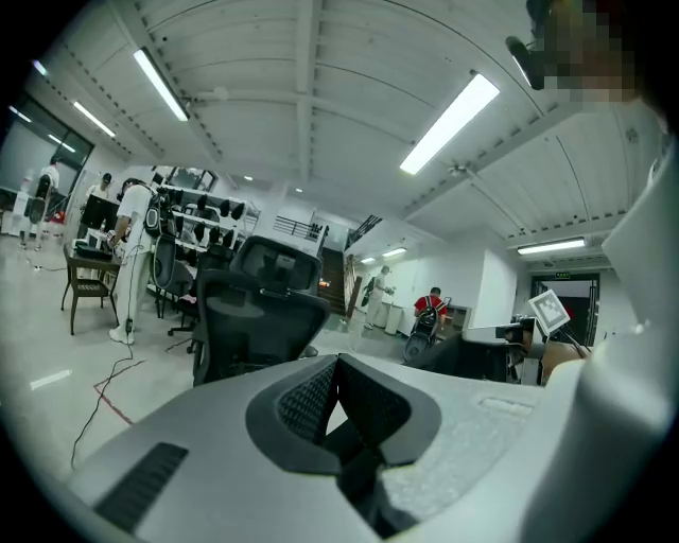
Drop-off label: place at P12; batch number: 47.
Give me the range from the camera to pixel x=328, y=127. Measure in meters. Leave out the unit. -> 1.61
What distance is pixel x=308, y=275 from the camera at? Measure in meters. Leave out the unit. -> 0.61
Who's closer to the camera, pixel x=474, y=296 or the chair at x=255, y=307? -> chair at x=255, y=307
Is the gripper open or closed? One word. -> Closed
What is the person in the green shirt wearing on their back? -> The shirt is red, with a dark backpack.
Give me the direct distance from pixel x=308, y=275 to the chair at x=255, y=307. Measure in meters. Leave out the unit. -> 0.23
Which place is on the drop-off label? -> The label says to place it at P12.
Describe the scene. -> A fisheye view shows a large white room with long ceiling lights and a pale floor. Several people stand around, some wearing backpacks, near desks and dark office chairs. A pale surface and dark gripper jaws fill the foreground.
